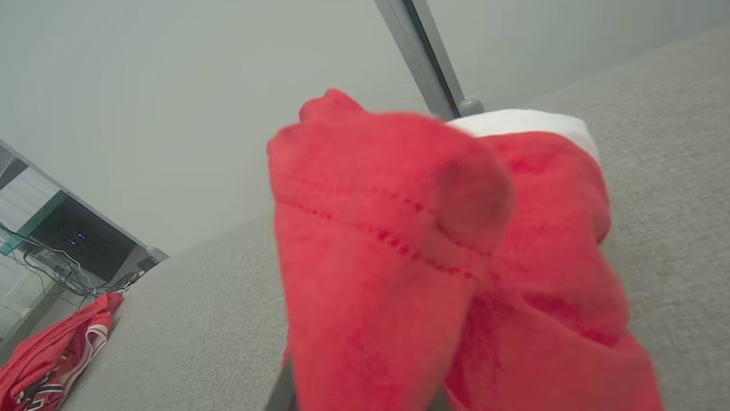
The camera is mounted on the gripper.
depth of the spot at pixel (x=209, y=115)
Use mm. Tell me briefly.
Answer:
677mm from the camera.
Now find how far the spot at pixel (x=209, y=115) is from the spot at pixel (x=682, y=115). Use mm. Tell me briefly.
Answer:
Looks like 709mm.
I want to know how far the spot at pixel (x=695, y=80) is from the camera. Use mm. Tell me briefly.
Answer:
Its depth is about 204mm.
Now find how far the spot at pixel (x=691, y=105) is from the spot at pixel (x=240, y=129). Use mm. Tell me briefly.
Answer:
That's roughly 676mm.
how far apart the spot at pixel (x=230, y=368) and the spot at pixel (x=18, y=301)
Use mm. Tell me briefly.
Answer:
That's roughly 2955mm.
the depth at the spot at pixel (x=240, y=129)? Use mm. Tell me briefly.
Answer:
I'd say 691mm.
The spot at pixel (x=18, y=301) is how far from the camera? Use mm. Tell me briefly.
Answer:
The camera is 2069mm from the spot at pixel (x=18, y=301).
